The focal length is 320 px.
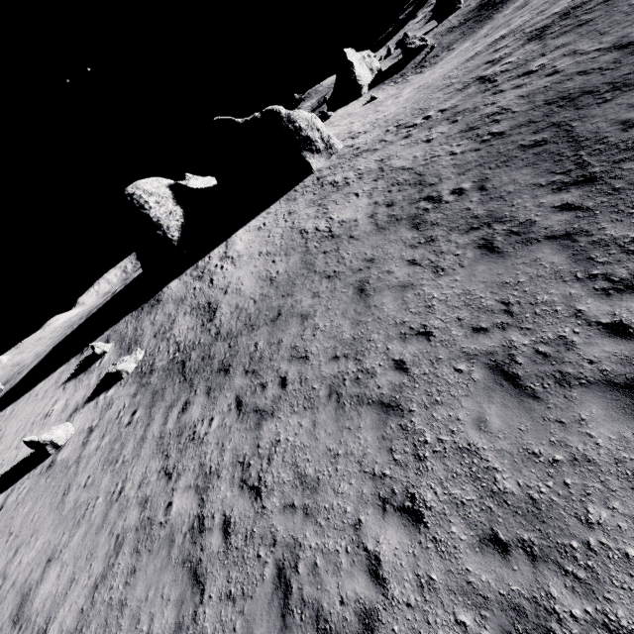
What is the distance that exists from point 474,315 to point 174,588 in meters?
9.49

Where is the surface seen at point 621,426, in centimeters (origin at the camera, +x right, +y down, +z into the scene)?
(443, 159, 461)

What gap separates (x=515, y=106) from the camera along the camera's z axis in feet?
44.2

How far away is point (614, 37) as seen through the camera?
1214 cm

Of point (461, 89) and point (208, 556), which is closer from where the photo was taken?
point (208, 556)

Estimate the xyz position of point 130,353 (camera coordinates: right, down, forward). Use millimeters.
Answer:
(-11606, 2247, 19703)

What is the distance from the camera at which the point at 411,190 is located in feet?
46.5

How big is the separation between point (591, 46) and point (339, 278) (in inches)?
547

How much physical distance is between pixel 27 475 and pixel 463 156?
82.2 ft

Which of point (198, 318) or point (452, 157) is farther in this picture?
point (198, 318)

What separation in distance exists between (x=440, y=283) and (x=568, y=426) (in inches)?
192

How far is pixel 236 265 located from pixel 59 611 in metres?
16.9

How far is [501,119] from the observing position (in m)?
13.5

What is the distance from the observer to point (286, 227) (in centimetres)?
2075

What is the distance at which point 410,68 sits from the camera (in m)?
52.9

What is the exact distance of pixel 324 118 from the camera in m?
52.8

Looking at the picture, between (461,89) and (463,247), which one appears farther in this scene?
(461,89)

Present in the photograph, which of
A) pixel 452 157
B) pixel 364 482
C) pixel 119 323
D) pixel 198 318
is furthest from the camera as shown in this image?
pixel 119 323

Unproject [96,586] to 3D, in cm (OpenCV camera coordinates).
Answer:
(-611, 748, 878)

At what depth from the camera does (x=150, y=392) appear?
15.4m

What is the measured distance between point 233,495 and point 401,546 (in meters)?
4.76

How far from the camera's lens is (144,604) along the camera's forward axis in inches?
296

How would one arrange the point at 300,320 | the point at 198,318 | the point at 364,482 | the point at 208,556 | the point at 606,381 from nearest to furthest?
1. the point at 606,381
2. the point at 364,482
3. the point at 208,556
4. the point at 300,320
5. the point at 198,318
